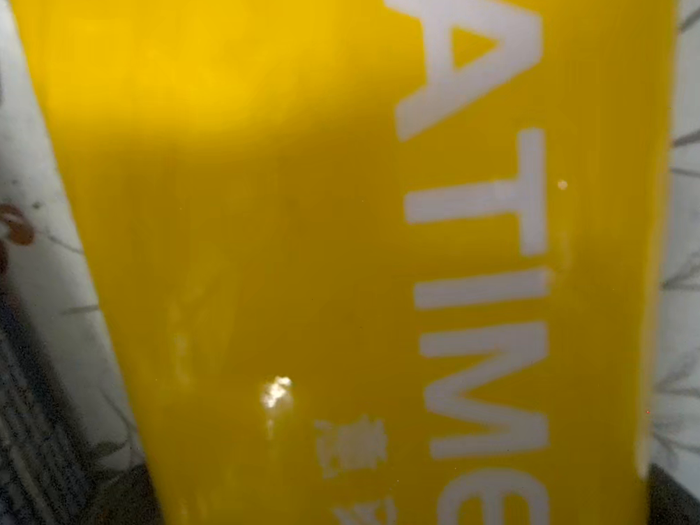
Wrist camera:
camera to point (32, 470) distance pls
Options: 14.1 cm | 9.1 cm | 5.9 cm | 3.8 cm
9.1 cm
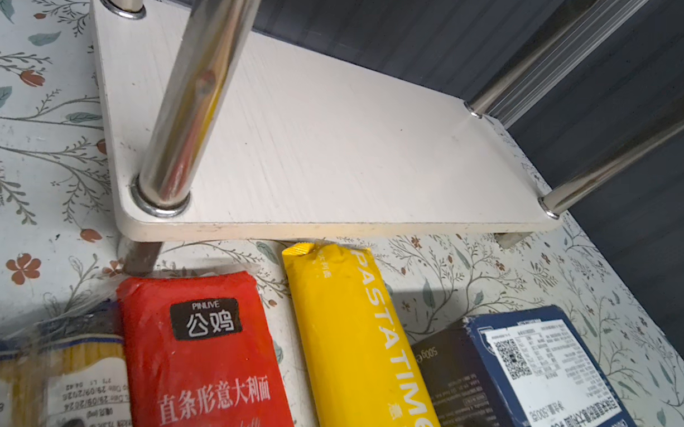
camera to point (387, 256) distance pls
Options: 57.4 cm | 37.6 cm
37.6 cm
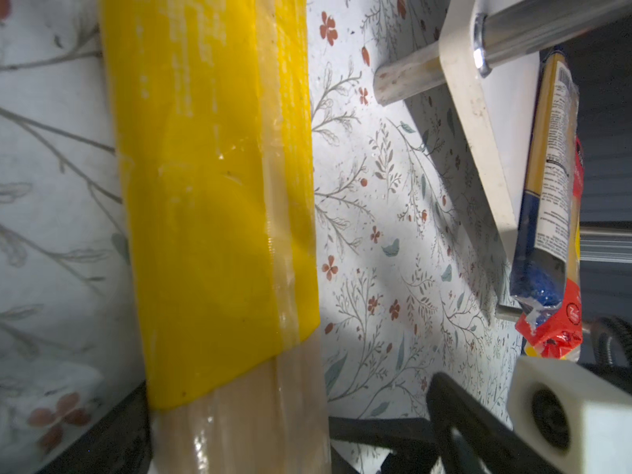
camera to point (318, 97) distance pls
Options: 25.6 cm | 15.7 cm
15.7 cm
